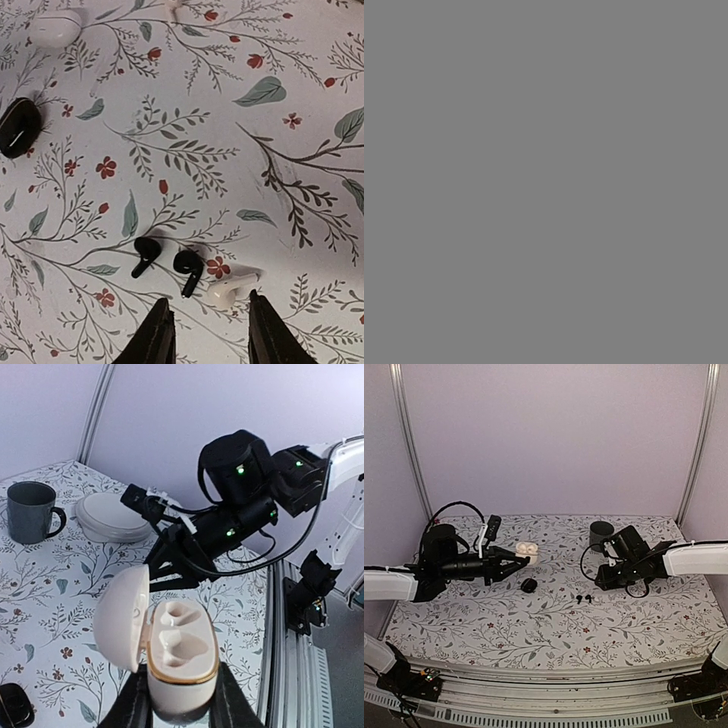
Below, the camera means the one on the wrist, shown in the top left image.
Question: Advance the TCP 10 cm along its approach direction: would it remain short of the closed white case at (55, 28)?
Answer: yes

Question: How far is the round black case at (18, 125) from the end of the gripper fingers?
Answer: 21.4 cm, roughly.

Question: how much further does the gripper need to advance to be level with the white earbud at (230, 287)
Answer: 4.3 cm along the approach axis.

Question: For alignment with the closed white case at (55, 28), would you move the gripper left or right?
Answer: Left, no doubt.

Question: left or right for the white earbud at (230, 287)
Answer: That's right.

